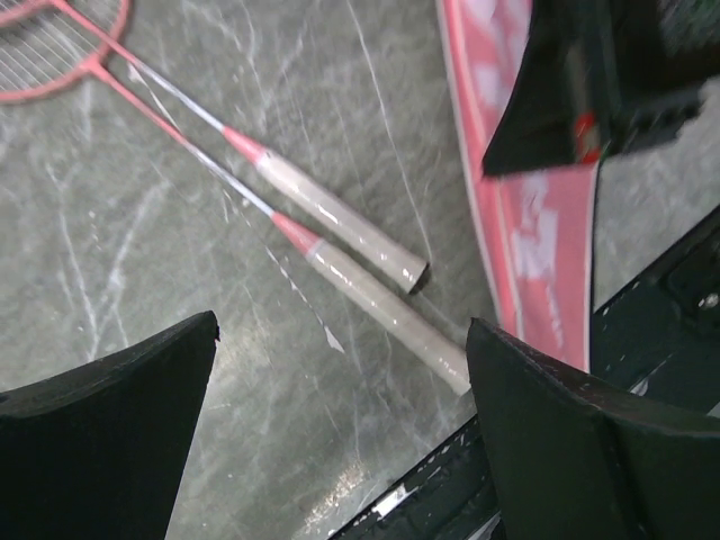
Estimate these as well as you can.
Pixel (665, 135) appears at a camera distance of 19.6 cm.
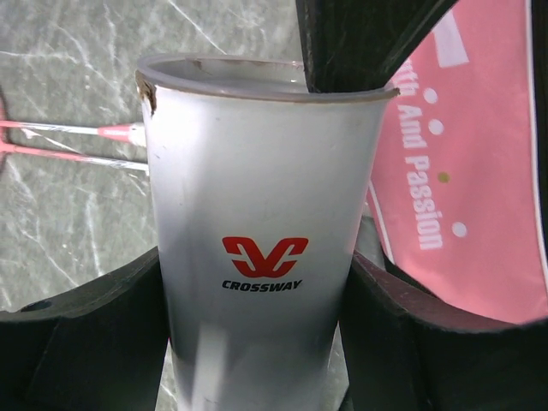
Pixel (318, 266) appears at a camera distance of 9.2 cm.
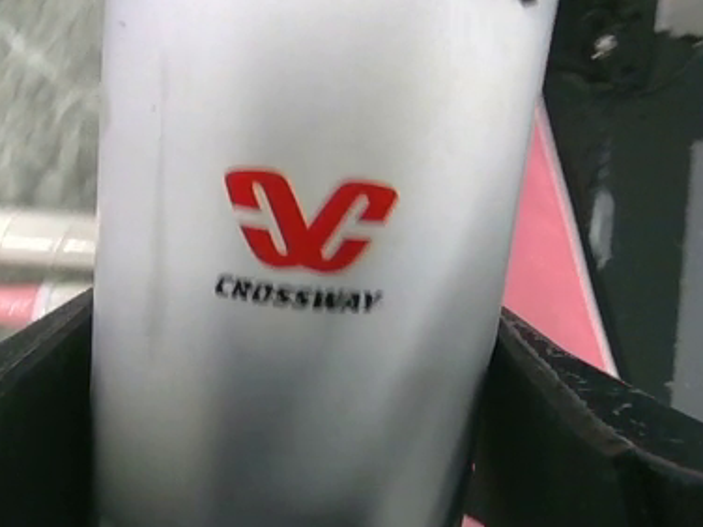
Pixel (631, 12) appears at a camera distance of 43.8 cm.
